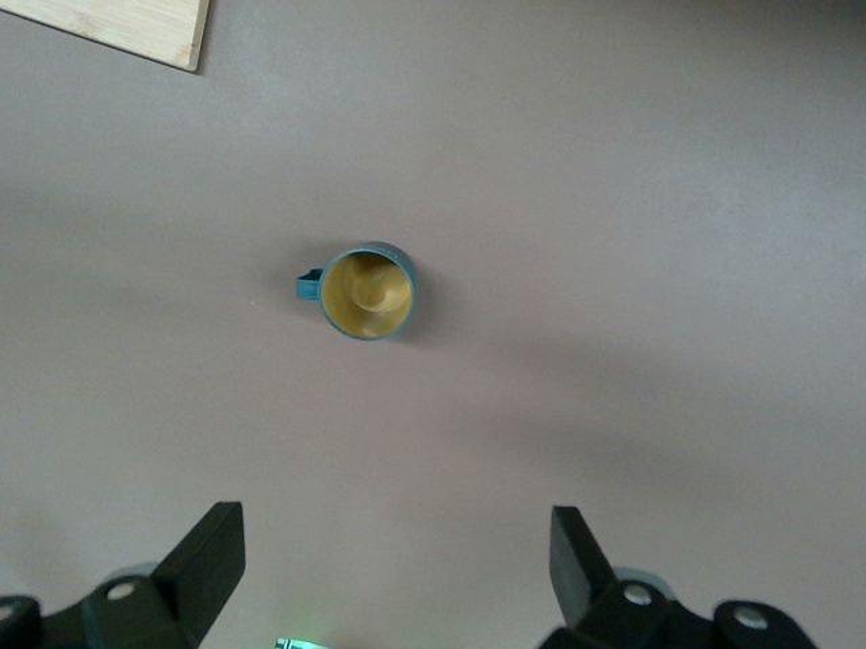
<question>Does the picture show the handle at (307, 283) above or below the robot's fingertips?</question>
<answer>Above</answer>
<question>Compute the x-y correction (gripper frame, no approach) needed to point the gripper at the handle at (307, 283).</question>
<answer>Left 3.9 in / up 2.5 in</answer>
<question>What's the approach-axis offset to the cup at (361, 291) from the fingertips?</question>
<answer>15.2 in</answer>
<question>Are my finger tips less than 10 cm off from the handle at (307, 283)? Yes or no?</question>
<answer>No</answer>
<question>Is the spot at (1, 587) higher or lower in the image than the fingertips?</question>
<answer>Lower</answer>
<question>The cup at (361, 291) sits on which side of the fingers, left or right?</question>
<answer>Left</answer>
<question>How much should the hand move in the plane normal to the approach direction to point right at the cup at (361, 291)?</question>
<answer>Left 2.5 in / up 2.0 in</answer>
